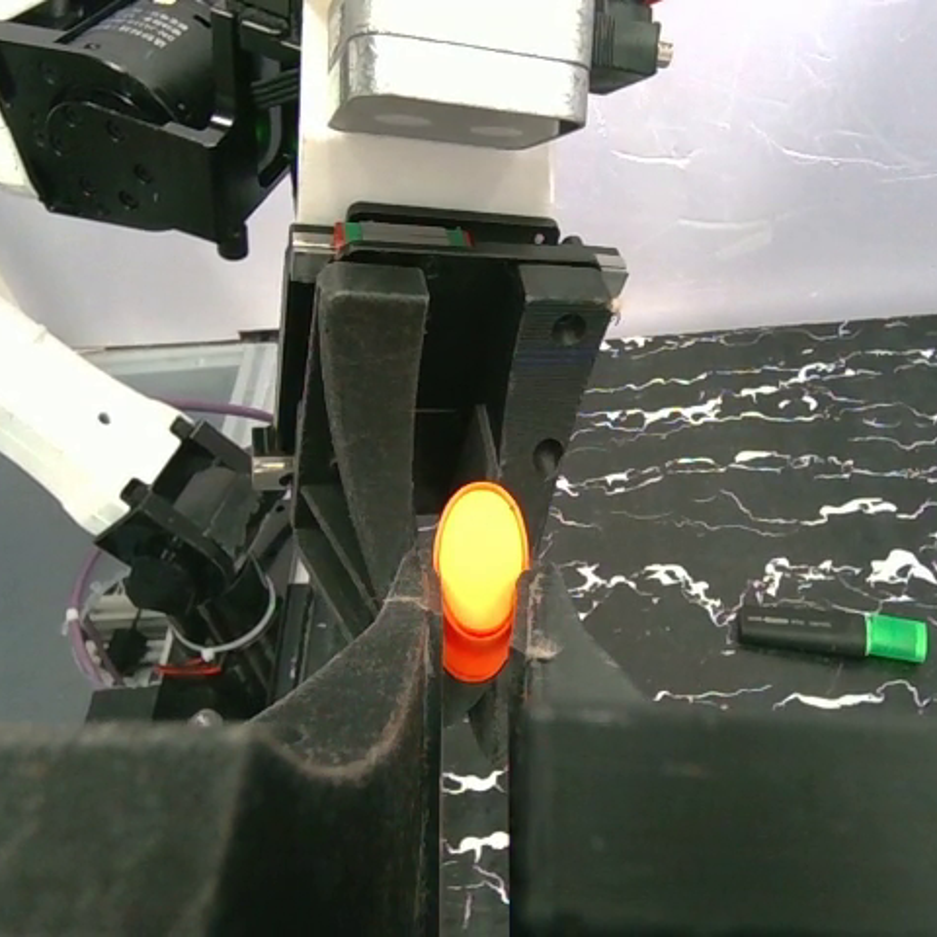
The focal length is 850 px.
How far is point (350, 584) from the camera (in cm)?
22.2
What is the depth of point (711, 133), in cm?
63.2
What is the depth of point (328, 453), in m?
0.212
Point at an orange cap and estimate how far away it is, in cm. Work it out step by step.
Position in the image: (483, 528)
Edges: (440, 582), (516, 582)
Span in the image = 516 - 440 = 76 px
True span ≈ 1.2 cm
Distance from the camera = focal length * true span / span in the image = 850 * 1.2 / 76 = 13.4 cm
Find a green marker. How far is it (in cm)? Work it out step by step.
Position in the image: (811, 629)
Edges: (736, 622), (926, 641)
Span in the image = sqrt((926 - 736)^2 + (641 - 622)^2) = 191 px
True span ≈ 10.6 cm
Distance from the camera = focal length * true span / span in the image = 850 * 10.6 / 191 = 47.2 cm
